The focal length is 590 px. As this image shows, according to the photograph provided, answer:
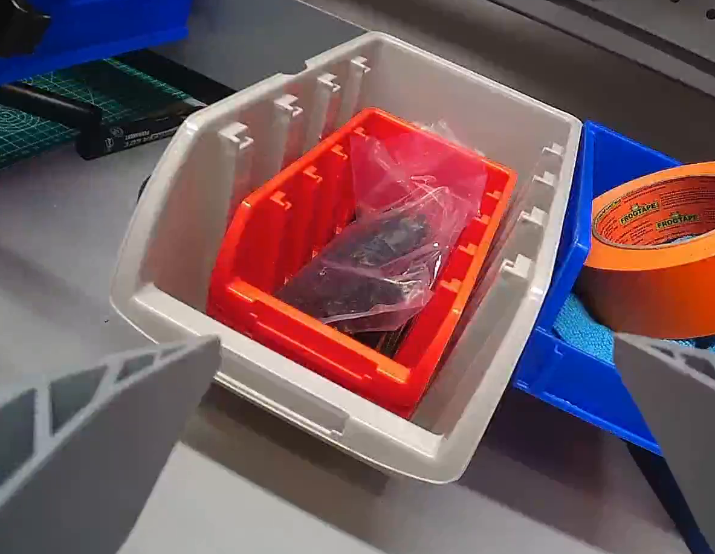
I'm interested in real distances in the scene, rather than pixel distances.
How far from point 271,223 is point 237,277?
2.7 cm

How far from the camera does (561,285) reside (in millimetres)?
226

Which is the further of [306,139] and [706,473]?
[306,139]

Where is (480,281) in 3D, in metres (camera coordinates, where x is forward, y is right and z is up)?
(0.283, 0.058, -0.004)

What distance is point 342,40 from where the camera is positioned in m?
0.378

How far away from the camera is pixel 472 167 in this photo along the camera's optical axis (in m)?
0.340

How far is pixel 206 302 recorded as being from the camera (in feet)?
0.900

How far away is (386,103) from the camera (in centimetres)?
37.9

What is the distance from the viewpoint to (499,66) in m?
0.392

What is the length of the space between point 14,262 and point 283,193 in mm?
184

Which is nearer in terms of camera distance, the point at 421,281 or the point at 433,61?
the point at 421,281

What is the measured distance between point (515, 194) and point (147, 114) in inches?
13.49

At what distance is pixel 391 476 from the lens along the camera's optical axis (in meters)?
0.306

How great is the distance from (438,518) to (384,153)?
0.196 metres

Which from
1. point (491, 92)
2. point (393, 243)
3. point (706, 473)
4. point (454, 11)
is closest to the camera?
point (706, 473)

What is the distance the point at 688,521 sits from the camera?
1.049 ft

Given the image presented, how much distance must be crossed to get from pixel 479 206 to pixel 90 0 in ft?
0.831

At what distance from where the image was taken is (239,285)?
0.812 feet

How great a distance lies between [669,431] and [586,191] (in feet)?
0.602

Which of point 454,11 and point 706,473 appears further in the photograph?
point 454,11

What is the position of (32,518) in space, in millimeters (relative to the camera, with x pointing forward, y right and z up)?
(69, -38, -29)

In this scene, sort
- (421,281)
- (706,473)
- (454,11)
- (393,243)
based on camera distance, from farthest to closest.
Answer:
(454,11) > (393,243) > (421,281) > (706,473)

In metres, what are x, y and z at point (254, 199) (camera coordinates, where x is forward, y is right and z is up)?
(0.245, -0.043, 0.031)
